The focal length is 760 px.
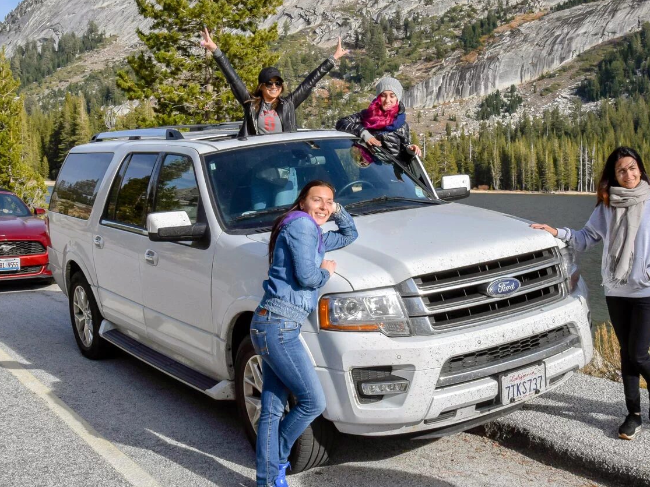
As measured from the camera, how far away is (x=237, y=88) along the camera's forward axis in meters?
8.13

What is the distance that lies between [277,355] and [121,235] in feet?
9.41

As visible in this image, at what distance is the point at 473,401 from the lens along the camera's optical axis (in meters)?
4.07

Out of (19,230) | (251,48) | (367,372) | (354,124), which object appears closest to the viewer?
(367,372)

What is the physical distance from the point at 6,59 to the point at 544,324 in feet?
119

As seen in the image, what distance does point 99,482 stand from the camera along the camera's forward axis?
14.6 ft

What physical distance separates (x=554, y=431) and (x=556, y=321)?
81 cm

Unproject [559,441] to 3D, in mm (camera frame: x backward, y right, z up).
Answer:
(-4694, 1446, -1216)

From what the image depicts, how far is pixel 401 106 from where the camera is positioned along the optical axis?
694cm

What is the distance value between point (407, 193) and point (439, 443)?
73.2 inches

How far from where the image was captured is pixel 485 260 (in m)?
4.24

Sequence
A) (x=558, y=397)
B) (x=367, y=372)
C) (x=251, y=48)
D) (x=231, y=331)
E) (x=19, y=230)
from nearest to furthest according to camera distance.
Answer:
(x=367, y=372)
(x=231, y=331)
(x=558, y=397)
(x=19, y=230)
(x=251, y=48)

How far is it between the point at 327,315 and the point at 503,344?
3.30 feet

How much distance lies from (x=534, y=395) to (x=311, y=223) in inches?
67.0

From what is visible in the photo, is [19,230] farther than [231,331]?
Yes

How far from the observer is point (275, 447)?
4.08m

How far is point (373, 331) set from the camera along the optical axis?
3973 mm

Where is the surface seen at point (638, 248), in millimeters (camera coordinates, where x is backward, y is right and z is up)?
(-4747, 1971, -30)

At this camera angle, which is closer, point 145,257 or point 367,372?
point 367,372

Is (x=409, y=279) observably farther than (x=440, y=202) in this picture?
No

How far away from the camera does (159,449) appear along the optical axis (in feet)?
16.4

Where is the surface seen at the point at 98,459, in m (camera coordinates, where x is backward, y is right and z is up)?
(-4.80, -1.42, -1.35)

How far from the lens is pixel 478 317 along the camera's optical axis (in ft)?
13.8
